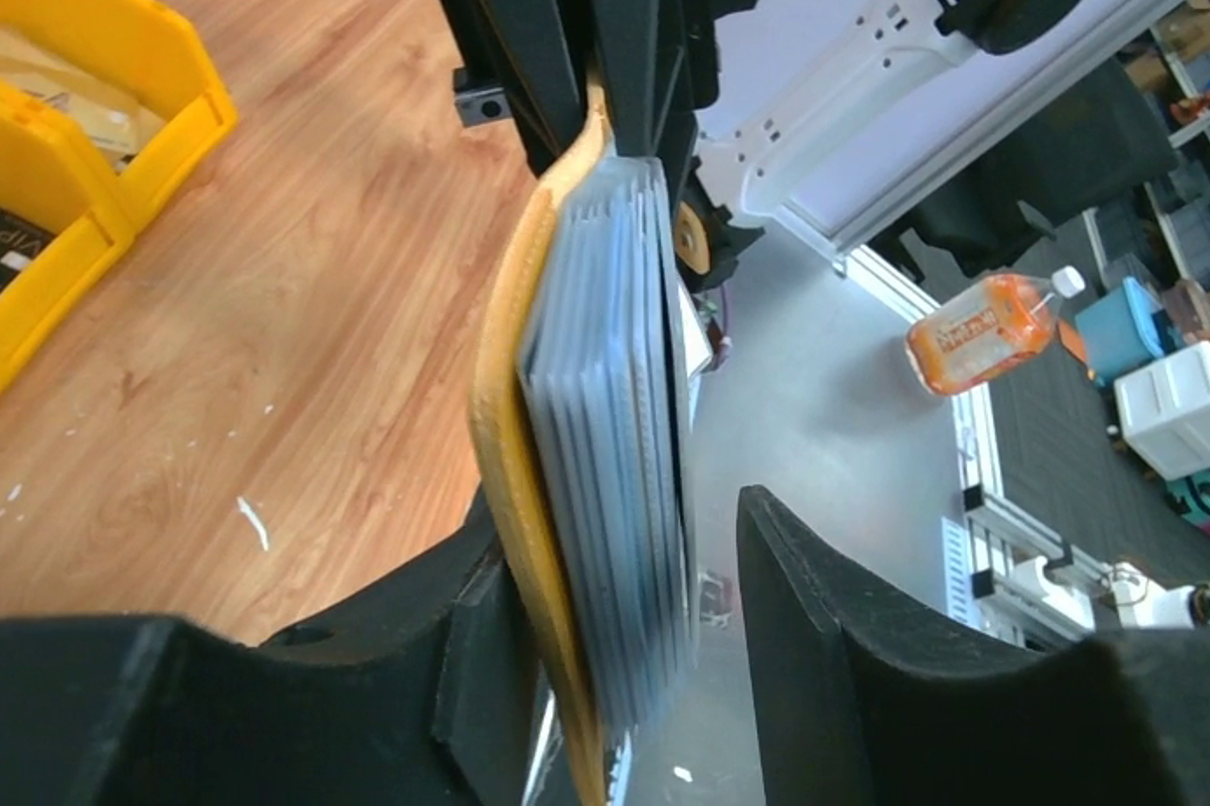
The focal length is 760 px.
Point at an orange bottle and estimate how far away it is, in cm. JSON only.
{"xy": [992, 326], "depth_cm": 85.3}
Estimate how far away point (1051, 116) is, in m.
2.41
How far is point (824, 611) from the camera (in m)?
0.08
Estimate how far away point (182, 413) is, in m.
0.42
